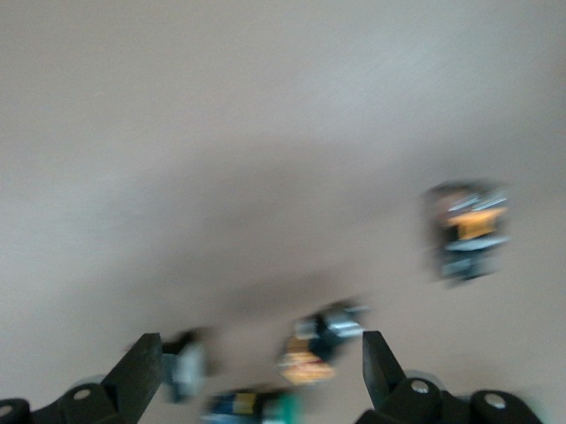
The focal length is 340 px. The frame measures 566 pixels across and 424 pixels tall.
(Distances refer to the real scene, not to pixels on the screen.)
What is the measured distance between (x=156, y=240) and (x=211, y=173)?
76 millimetres

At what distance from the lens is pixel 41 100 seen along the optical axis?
0.876 ft

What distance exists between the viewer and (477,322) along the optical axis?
0.940ft

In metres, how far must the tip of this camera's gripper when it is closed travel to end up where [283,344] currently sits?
0.15

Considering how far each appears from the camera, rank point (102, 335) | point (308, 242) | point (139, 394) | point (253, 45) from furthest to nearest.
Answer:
point (102, 335) → point (308, 242) → point (253, 45) → point (139, 394)

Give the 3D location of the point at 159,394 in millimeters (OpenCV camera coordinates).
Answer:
(-118, 171, 319)

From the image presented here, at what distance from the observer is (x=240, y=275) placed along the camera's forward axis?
0.947ft

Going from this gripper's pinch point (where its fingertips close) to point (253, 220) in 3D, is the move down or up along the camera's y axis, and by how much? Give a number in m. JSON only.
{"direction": "up", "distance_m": 0.054}

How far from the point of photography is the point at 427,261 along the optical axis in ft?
0.91

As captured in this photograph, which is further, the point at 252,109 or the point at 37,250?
the point at 37,250

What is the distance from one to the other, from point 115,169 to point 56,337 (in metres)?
0.17

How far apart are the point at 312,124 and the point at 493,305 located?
0.21m

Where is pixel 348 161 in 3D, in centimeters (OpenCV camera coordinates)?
(4.8, -4.0, 26.3)

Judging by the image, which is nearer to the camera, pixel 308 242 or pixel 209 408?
pixel 308 242

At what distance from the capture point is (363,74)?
0.817 ft

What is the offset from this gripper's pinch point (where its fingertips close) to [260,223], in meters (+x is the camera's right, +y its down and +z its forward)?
(-0.009, -0.051, 0.114)

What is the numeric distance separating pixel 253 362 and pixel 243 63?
252 millimetres

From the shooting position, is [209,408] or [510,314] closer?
[510,314]

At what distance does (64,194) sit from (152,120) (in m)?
0.10

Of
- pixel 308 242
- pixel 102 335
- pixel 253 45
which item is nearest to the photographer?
pixel 253 45

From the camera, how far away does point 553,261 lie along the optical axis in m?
0.27

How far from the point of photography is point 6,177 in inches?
11.11

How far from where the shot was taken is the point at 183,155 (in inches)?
10.61

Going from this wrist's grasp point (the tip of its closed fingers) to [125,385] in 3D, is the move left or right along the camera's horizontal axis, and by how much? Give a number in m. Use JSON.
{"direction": "left", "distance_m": 0.043}

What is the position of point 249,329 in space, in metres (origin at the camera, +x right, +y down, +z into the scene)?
(-0.031, 0.101, 0.299)

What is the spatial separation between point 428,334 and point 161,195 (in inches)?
9.96

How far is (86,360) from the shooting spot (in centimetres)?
31.6
